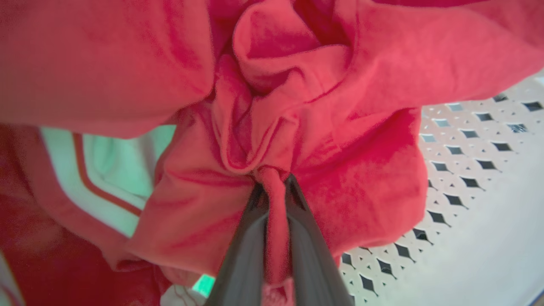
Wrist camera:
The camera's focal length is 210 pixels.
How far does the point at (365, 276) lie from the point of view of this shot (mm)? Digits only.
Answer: 114
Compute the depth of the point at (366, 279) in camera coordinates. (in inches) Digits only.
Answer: 4.4
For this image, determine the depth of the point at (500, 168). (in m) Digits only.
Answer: 0.099
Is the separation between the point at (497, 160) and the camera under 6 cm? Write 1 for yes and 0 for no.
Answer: 0
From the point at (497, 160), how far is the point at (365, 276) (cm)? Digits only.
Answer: 9.2
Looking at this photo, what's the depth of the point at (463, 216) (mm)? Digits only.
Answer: 101
